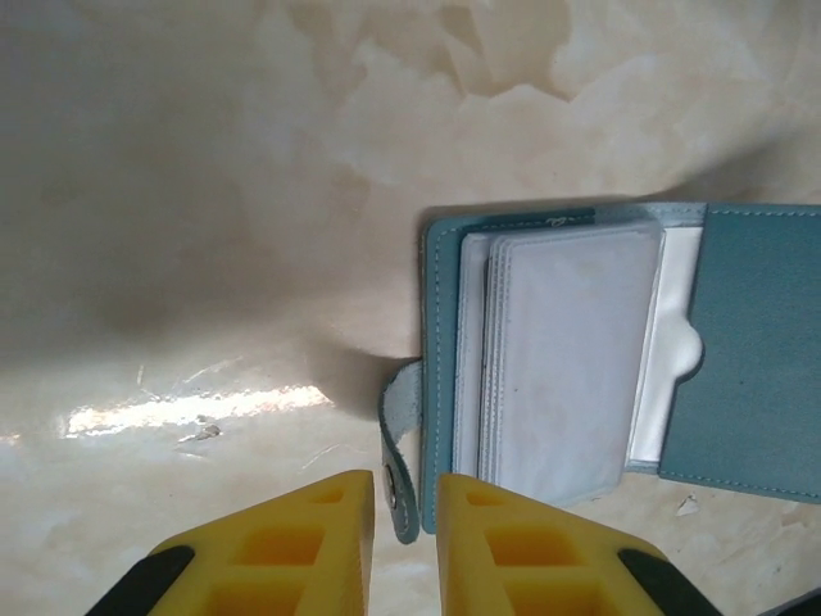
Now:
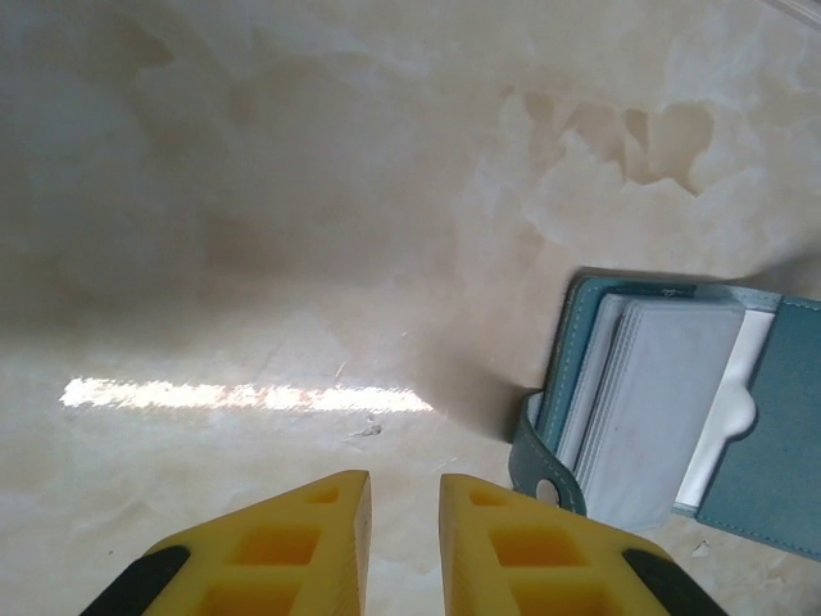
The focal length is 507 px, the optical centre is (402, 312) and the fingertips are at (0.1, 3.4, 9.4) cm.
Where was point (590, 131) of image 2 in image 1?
[395, 41]
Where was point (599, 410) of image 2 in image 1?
[489, 371]
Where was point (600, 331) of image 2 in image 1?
[469, 279]
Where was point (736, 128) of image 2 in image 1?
[602, 10]
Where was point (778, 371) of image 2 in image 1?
[716, 293]
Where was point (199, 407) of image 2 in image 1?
out of view
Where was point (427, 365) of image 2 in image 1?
[257, 349]
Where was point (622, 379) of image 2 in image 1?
[507, 331]
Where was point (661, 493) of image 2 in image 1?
[598, 454]
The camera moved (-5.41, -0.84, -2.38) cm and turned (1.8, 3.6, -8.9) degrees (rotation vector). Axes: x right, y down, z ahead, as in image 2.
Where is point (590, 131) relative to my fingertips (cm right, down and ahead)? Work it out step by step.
Same point in image 1: (395, 41)
Lens distortion: small
Without the rotation = (395, 41) rotated by (-1.8, -3.6, 8.9) degrees = (404, 61)
Shift in x = 404 - 590 = -186 px
Pixels from centre = 404 - 402 = 2 px
Depth = (focal length * move right - pixels from centre * move ahead) / shift = (507 * (-5.41) - 2 * (-2.38)) / (-186) = (-2742.87 - (-4.76)) / (-186) = -2738.11 / (-186) = 14.7 cm
Right of the camera = (x - centre x) * depth / focal length = (590 - 402) * 14.7 / 507 = 5.5 cm
Down from the camera = (y - centre y) * depth / focal length = (131 - 312) * 14.7 / 507 = -5.2 cm
Offset = (right, down, depth) - fingertips = (5.5, -5.2, 14.7) - (0.1, 3.4, 9.4) = (5.4, -8.6, 5.3) cm
Would closing now pinch that exact spot? no
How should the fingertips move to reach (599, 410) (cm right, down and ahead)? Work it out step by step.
Same point in image 1: (489, 371)
Lens distortion: small
Without the rotation = (489, 371) rotated by (-1.8, -3.6, 8.9) degrees = (446, 397)
Shift in x = 446 - 599 = -153 px
Pixels from centre = 446 - 402 = 44 px
Depth = (focal length * move right - pixels from centre * move ahead) / shift = (507 * (-5.41) - 44 * (-2.38)) / (-153) = (-2742.87 - (-104.72)) / (-153) = -2638.15 / (-153) = 17.2 cm
Right of the camera = (x - centre x) * depth / focal length = (599 - 402) * 17.2 / 507 = 6.7 cm
Down from the camera = (y - centre y) * depth / focal length = (410 - 312) * 17.2 / 507 = 3.3 cm
Offset = (right, down, depth) - fingertips = (6.7, 3.3, 17.2) - (0.1, 3.4, 9.4) = (6.6, -0.1, 7.8) cm
Would closing now pinch that exact spot? no
